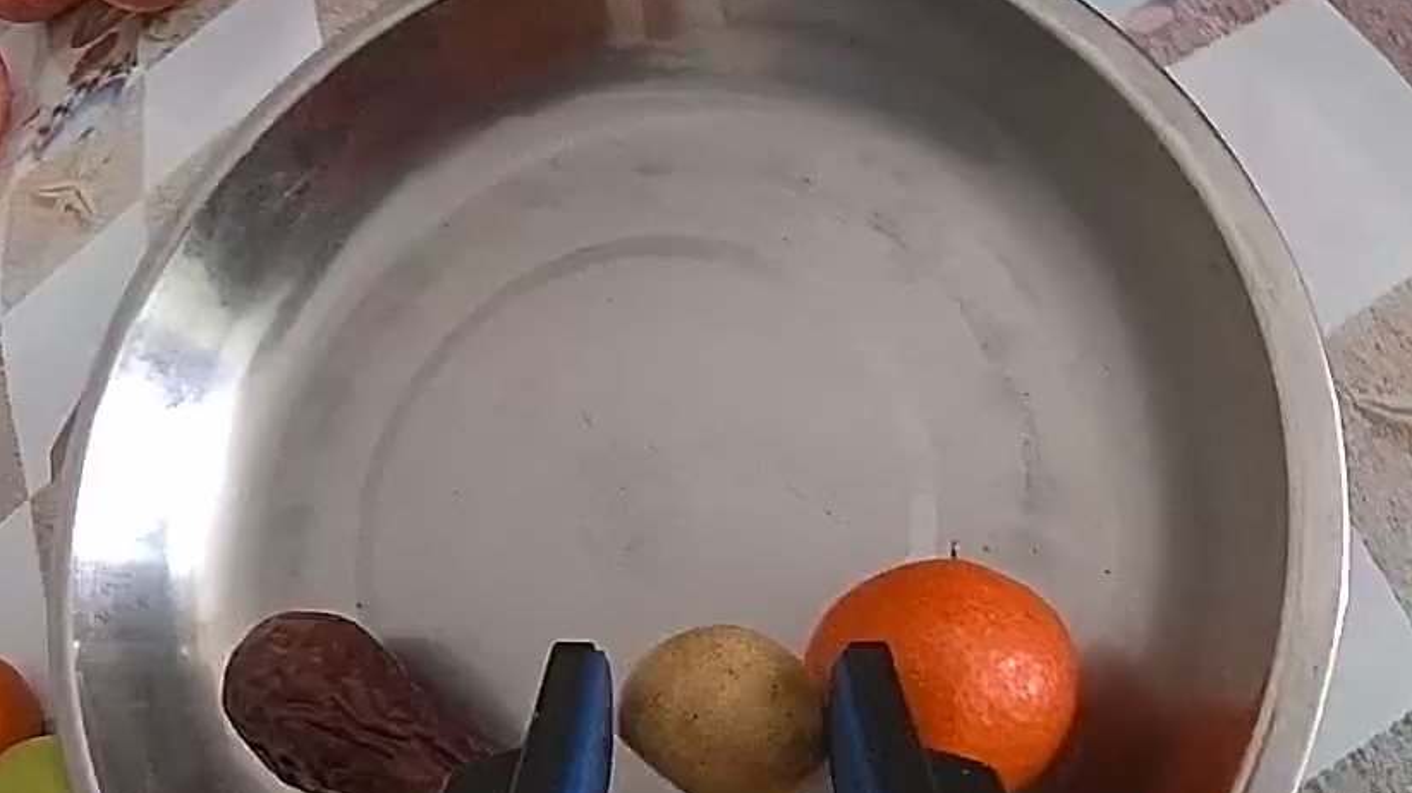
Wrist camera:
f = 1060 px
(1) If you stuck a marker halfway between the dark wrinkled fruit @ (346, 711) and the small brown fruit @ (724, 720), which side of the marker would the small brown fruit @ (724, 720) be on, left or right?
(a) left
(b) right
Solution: b
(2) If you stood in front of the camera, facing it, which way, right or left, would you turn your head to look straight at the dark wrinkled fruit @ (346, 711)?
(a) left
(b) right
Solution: b
